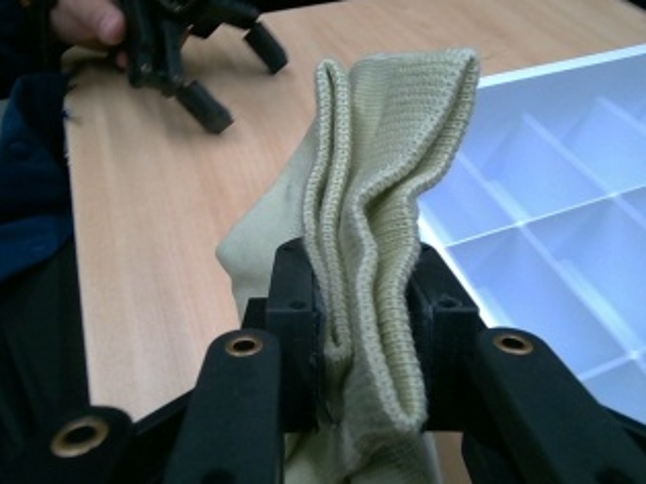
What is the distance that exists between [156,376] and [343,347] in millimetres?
170

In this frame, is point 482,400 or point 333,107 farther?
point 333,107

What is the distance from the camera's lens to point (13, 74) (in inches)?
14.76

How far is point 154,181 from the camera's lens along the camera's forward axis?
1.006 feet

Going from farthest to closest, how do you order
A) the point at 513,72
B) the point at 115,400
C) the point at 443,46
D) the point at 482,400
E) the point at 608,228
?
the point at 443,46 > the point at 513,72 > the point at 608,228 > the point at 115,400 > the point at 482,400

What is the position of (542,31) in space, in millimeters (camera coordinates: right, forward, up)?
(225, 458, 216)

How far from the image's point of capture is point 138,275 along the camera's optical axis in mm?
258

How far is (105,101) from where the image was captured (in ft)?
1.19

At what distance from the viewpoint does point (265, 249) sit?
122mm

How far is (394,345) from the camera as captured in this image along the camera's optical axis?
76 mm

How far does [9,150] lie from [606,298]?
0.41 meters

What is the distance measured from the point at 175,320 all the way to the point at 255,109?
0.638ft

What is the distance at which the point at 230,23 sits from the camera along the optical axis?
1.171 ft

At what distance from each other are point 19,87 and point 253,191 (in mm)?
205

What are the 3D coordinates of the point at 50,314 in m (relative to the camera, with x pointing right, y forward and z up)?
(-0.189, 0.304, -0.051)

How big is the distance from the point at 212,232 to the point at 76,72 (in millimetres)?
233

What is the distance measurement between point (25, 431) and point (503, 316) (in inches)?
10.81

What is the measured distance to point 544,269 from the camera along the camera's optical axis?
0.23 meters

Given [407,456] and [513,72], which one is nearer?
[407,456]

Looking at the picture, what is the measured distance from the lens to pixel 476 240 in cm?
21.6

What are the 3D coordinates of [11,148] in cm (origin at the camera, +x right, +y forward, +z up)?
(-22.9, 32.1, 6.9)

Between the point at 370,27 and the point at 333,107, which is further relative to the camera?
the point at 370,27

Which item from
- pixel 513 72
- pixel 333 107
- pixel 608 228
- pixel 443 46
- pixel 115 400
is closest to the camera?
pixel 333 107
